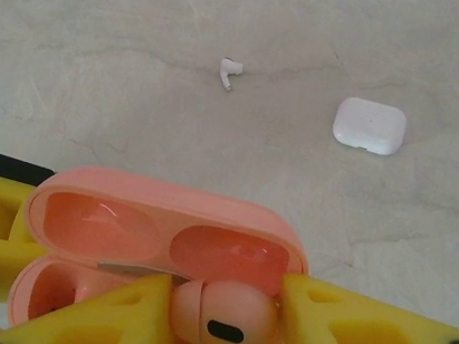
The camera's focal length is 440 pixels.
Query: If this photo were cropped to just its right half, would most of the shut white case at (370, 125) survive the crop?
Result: yes
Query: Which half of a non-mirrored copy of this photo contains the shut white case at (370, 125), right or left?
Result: right
